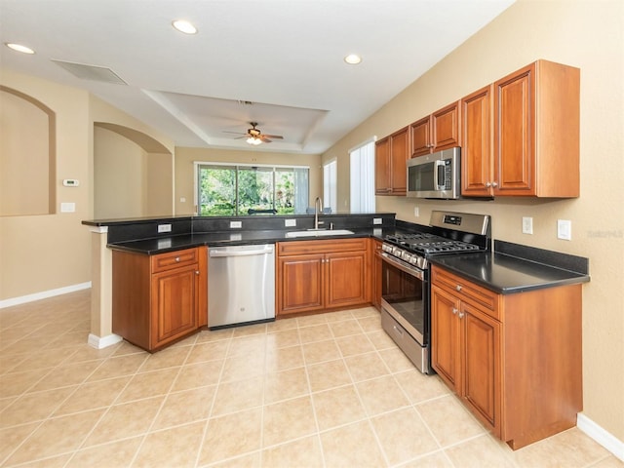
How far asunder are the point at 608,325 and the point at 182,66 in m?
3.87

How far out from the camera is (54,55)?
2.66 metres

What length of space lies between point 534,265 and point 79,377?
3207 millimetres

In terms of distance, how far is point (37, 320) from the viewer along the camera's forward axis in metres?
2.88

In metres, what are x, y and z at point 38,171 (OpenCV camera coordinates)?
(-3.60, -0.83, 3.52)

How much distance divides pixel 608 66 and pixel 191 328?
3364 millimetres

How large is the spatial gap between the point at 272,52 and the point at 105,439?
305 cm

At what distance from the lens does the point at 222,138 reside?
6.75 metres

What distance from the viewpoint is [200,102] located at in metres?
4.34

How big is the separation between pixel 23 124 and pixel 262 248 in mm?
3619

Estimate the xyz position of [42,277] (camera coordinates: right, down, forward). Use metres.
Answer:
(-3.53, 0.57, 3.50)

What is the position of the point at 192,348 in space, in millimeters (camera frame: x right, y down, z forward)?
(-1050, 1007, 2350)

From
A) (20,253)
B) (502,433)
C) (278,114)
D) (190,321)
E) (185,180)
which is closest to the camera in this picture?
(502,433)

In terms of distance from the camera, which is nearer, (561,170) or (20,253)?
(561,170)

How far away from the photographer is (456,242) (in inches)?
91.0

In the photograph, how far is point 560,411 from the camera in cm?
143

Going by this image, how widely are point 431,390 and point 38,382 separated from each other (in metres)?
2.73

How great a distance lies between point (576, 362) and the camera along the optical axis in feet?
4.79

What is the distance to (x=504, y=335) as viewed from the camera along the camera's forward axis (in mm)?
1290

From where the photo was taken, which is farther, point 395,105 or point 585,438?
point 395,105

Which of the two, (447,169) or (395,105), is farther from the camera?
(395,105)

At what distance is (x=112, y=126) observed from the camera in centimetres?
432

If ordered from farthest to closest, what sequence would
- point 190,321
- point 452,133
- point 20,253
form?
point 20,253 > point 190,321 > point 452,133
